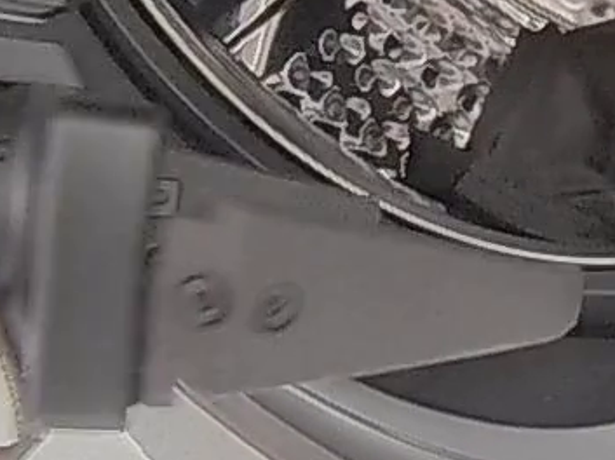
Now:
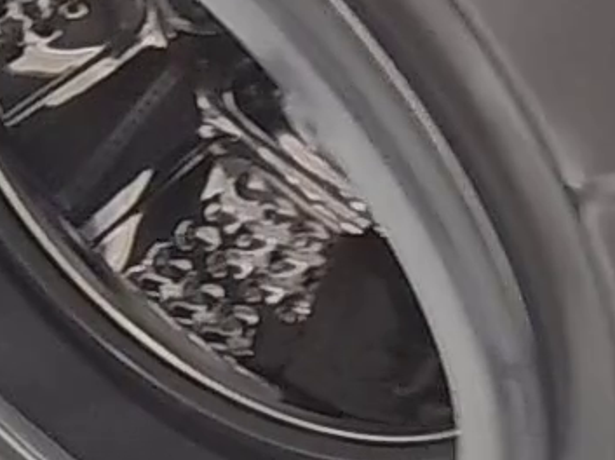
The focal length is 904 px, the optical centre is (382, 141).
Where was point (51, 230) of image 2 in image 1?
[175, 18]
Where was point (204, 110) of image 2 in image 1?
out of view
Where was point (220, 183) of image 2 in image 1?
out of view
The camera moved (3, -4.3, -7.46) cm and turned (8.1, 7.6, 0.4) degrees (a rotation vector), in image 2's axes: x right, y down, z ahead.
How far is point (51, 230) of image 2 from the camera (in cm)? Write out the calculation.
Match in image 1: (175, 18)
Lens distortion: too large to triangulate
Estimated depth: about 42.7 cm
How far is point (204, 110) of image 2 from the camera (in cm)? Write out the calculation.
Match in image 1: out of view, so can't triangulate
Estimated depth: about 61.7 cm
